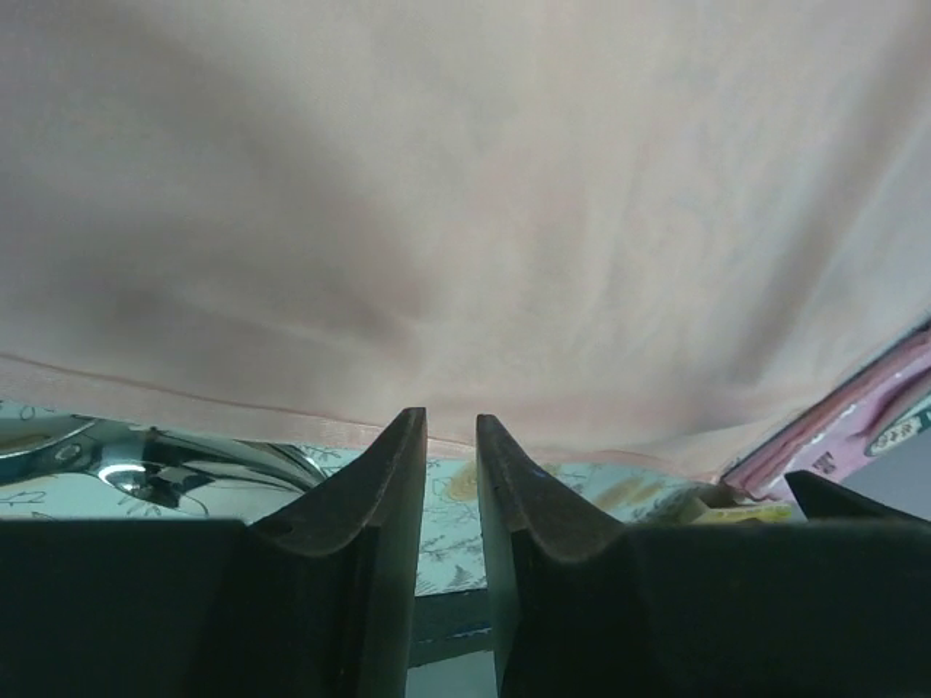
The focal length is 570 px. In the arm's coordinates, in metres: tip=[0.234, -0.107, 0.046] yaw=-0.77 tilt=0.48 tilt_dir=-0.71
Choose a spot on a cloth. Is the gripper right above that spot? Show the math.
Cloth: at (618, 226)
Spot straight below the gripper: (398, 339)
Offset right in the image: about 0.074 m
Offset up in the image: about 0.019 m
Image right, in the arm's axes = (cos(yaw), sin(yaw)) = (cos(-0.77), sin(-0.77)) = (0.718, -0.696)
Image up, in the arm's axes = (-sin(yaw), cos(yaw)) = (0.696, 0.718)
Move = offset right * image right + offset up * image up = 0.074 * (0.718, -0.696) + 0.019 * (0.696, 0.718) = (0.066, -0.038) m
Target = tip + move = (0.234, -0.107) + (0.066, -0.038) = (0.300, -0.145) m
Length of the move = sqrt(0.066^2 + (-0.038)^2) = 0.076 m
Lined up (within 0.02 m)? 0.076 >= 0.02, so no
